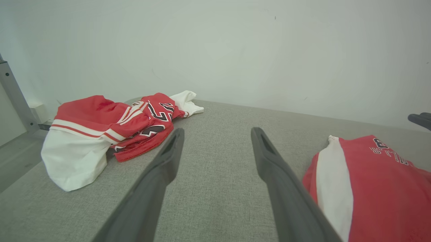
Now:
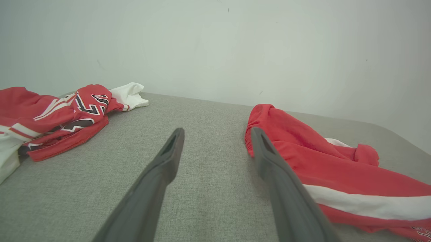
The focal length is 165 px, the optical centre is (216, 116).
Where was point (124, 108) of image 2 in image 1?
[185, 115]
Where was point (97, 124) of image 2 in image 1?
[166, 129]
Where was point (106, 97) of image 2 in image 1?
[171, 105]
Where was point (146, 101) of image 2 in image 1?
[202, 108]
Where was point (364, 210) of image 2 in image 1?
out of view
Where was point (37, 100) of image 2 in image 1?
[113, 107]
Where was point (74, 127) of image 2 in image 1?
[150, 132]
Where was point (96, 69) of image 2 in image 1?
[150, 77]
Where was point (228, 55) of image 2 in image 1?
[274, 61]
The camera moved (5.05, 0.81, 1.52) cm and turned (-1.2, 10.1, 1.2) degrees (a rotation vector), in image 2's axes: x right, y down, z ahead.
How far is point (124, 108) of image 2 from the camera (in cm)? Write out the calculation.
Match in image 1: (185, 115)
Lens distortion: small
With the camera's turn undone = (185, 115) rotated by (1.2, -10.1, -1.2) degrees = (153, 112)
Parallax in x = 153 − 124 = 29 px
Pixels from centre = 153 − 216 = -63 px
Depth = (focal length × move right − pixels from centre × move ahead) ÷ parallax = (165 × 5.05 − (-63) × 1.52) ÷ 29 = (833.25 − (-95.76)) ÷ 29 = 929.01 ÷ 29 = 32.0 cm
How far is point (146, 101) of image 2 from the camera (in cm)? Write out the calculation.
Match in image 1: (202, 108)
Lens distortion: small
With the camera's turn undone = (202, 108) rotated by (1.2, -10.1, -1.2) degrees = (172, 105)
Parallax in x = 172 − 146 = 26 px
Pixels from centre = 172 − 216 = -44 px
Depth = (focal length × move right − pixels from centre × move ahead) ÷ parallax = (165 × 5.05 − (-44) × 1.52) ÷ 26 = (833.25 − (-66.88)) ÷ 26 = 900.13 ÷ 26 = 34.6 cm
